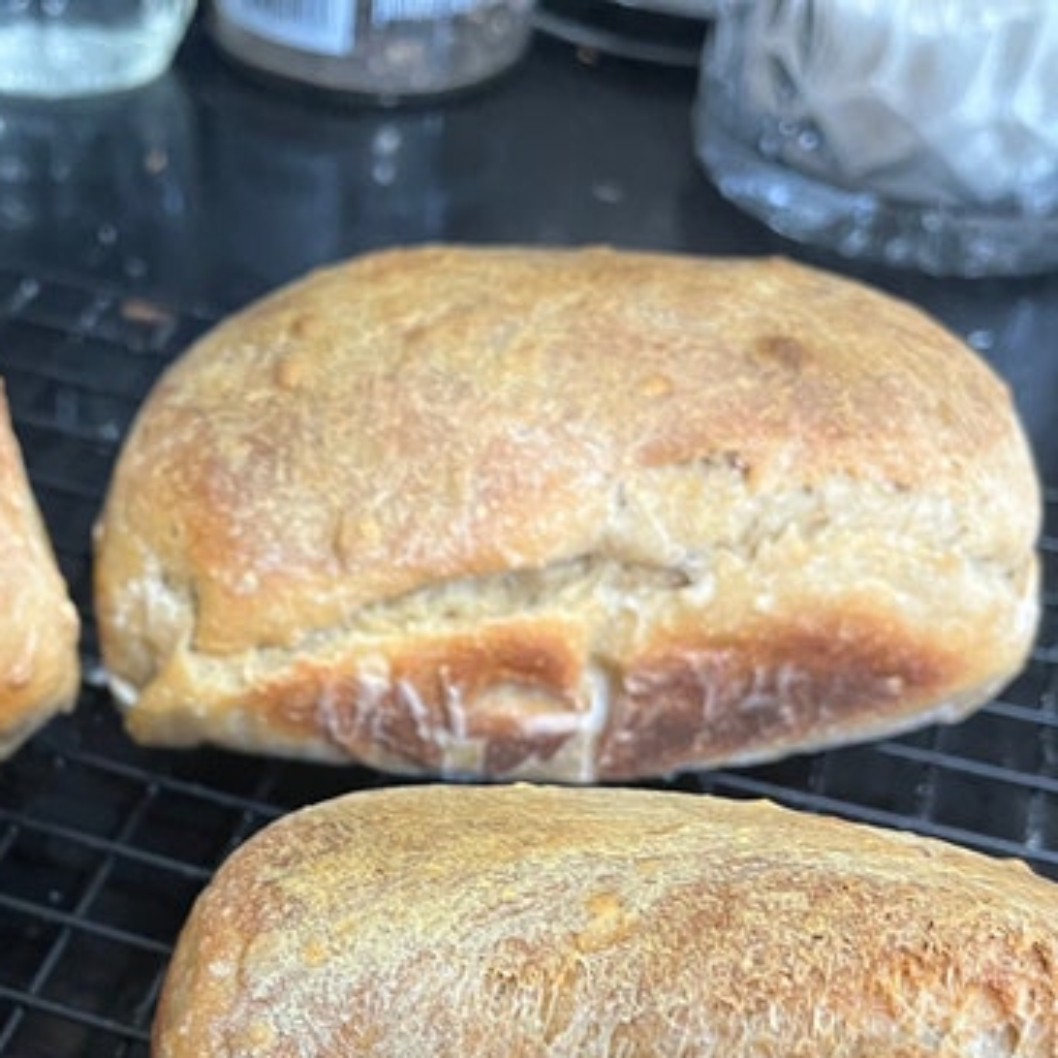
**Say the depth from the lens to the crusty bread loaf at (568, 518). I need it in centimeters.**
approx. 53.2 centimeters

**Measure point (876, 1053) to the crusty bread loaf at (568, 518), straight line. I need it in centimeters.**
approx. 15.0 centimeters

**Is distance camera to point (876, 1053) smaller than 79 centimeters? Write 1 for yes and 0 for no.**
1

